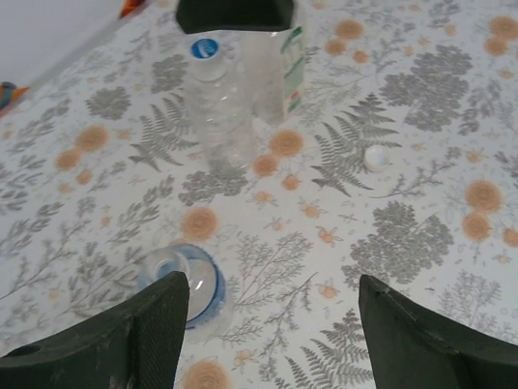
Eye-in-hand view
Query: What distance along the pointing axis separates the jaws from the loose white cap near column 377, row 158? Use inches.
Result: It's 11 inches.
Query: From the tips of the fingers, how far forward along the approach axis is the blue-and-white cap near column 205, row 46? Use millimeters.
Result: 243 millimeters.
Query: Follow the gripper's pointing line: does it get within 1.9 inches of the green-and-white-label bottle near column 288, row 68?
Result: no
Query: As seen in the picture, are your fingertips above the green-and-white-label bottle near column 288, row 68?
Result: No.
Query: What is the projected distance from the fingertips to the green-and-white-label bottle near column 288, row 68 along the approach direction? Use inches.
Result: That'd be 12 inches.
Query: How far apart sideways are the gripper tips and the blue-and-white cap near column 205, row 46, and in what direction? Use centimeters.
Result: It comes to 6 centimeters left.
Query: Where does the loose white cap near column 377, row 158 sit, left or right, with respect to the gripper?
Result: Confirmed: right.
